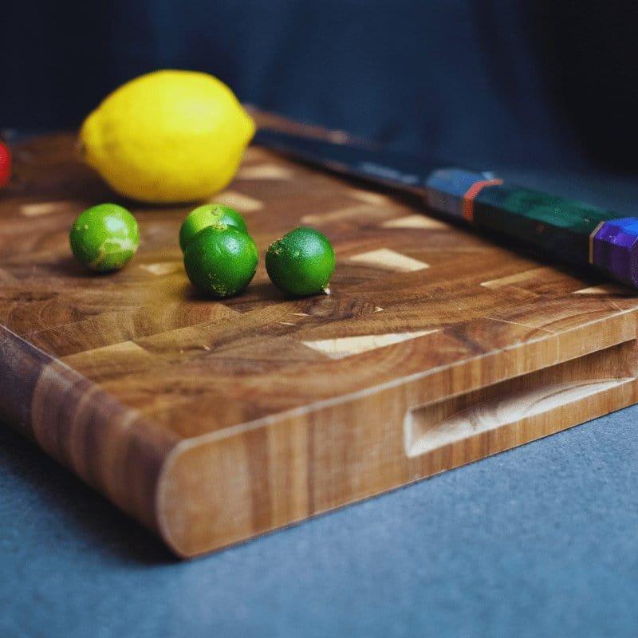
| true width of the green lime near x=221, y=261 (cm) | 2.7 |
| true width of the yellow lemon near x=167, y=136 (cm) | 6.1 |
| measured distance the yellow lemon near x=167, y=136 to the green lime near x=221, y=261 (cm) | 13.5 |
